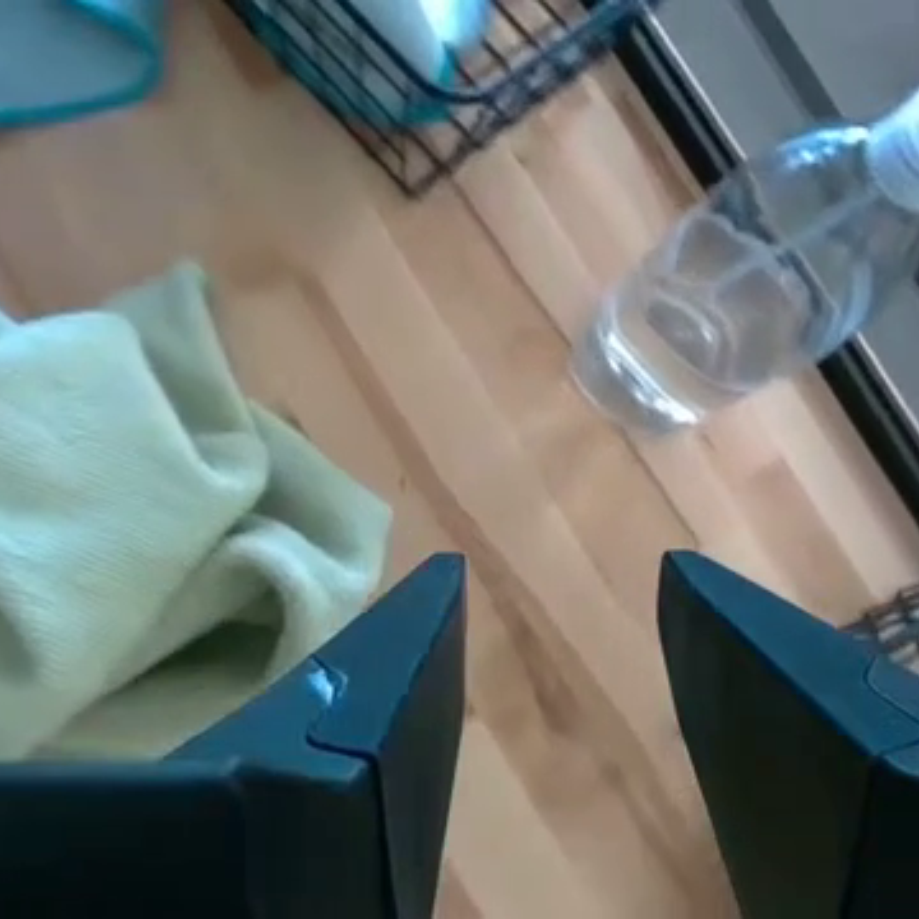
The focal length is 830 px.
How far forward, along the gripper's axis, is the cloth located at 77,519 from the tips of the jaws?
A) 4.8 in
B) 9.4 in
A)
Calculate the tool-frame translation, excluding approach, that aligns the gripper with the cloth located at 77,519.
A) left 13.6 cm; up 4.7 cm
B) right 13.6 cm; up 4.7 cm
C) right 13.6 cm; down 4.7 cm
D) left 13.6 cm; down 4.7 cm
D)
